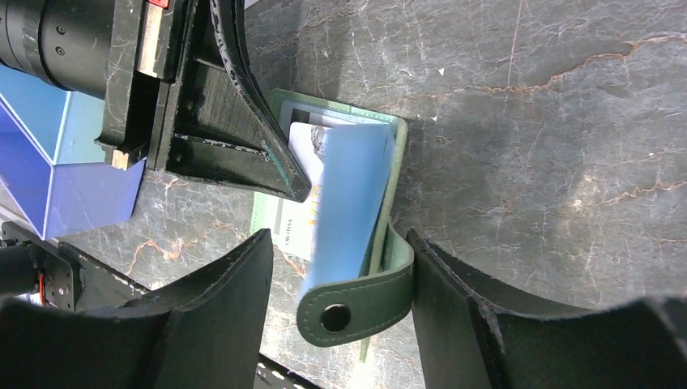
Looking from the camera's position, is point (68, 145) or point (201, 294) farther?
point (68, 145)

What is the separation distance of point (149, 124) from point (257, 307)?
0.390 feet

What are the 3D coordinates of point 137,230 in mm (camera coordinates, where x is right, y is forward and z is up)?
(-199, 338, -34)

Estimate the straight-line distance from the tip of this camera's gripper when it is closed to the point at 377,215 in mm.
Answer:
27

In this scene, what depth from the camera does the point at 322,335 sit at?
10.0 cm

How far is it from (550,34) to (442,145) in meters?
0.067

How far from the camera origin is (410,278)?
117 mm

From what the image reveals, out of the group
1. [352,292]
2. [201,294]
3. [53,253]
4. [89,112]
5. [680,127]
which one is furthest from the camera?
[53,253]

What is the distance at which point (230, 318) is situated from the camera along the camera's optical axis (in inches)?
3.62

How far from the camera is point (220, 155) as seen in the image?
193 millimetres

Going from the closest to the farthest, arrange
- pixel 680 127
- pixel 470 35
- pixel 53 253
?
pixel 680 127, pixel 470 35, pixel 53 253

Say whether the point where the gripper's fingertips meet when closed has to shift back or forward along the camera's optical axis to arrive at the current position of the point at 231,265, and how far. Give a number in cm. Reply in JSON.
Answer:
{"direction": "back", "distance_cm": 4.9}

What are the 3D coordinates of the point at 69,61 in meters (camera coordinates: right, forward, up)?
(-0.123, 0.156, 0.061)

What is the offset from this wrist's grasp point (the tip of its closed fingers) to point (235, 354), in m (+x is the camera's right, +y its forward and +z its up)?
(-0.028, -0.054, -0.027)

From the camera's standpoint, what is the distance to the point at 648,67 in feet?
0.459

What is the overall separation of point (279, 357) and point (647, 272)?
0.230 metres

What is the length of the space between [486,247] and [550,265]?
2.9cm

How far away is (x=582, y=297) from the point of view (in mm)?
161

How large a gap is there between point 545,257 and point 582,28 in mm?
103

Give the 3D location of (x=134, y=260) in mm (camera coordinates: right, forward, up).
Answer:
(-207, 347, -65)

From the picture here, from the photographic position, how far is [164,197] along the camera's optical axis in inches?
12.21

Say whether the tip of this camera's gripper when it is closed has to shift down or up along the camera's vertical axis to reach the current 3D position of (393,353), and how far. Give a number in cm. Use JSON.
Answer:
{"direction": "down", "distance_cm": 8.0}

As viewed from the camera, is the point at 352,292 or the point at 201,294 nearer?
the point at 201,294

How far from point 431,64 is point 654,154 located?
104 mm

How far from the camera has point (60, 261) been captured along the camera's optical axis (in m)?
0.413

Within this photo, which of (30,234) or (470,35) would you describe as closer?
(470,35)

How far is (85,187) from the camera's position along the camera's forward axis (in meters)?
0.281
